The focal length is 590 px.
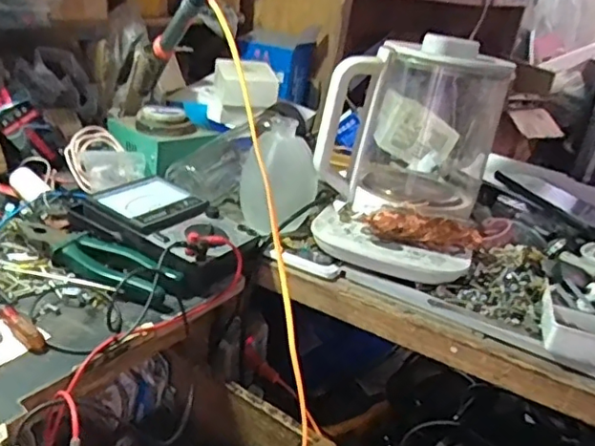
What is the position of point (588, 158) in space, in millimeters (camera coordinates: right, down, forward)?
(1090, -239, 2361)

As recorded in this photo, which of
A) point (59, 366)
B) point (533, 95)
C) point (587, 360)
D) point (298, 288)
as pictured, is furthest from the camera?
point (533, 95)

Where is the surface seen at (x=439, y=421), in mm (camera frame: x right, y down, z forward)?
(203, 287, 853)

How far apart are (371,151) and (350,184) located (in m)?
0.17

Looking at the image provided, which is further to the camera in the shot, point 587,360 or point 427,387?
point 427,387

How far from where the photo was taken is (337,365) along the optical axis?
0.94 metres

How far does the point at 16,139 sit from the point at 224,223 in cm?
27.8

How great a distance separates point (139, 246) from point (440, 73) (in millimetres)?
351

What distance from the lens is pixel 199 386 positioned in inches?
23.09

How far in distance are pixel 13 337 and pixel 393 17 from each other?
134.7 centimetres

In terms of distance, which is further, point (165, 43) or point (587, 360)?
point (165, 43)

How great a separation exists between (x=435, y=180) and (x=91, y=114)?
487 mm

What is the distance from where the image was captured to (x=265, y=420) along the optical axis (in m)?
0.55

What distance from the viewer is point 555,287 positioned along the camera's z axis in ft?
1.90

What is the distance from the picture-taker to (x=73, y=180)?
705 millimetres

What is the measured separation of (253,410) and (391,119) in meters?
0.43

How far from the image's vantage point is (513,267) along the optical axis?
0.62 meters

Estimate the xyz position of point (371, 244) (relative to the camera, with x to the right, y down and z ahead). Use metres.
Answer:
(0.076, 0.024, 0.619)

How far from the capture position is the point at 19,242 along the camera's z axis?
60.2 cm

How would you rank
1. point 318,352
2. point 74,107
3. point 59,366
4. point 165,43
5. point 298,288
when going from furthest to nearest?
1. point 318,352
2. point 74,107
3. point 165,43
4. point 298,288
5. point 59,366

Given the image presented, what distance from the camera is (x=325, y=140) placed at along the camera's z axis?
659 mm

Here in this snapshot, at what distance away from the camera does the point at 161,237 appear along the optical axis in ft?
1.89

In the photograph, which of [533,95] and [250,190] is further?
[533,95]
